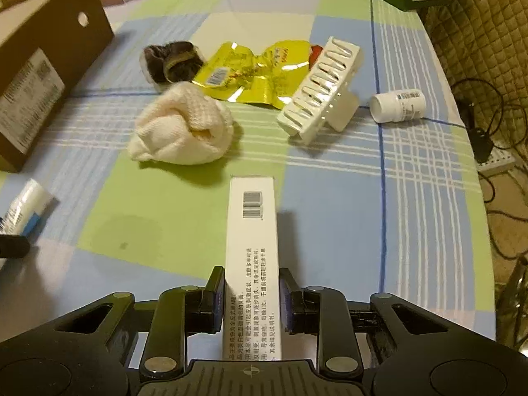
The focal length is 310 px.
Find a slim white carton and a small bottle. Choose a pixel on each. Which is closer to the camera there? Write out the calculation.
Slim white carton: pixel (251, 246), depth ≈ 13.9 cm
Small bottle: pixel (399, 106), depth ≈ 22.9 cm
Depths: 13.9 < 22.9
Closer to the camera: slim white carton
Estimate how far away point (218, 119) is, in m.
0.22
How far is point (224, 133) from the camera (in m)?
0.23
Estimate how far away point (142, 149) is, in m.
0.23
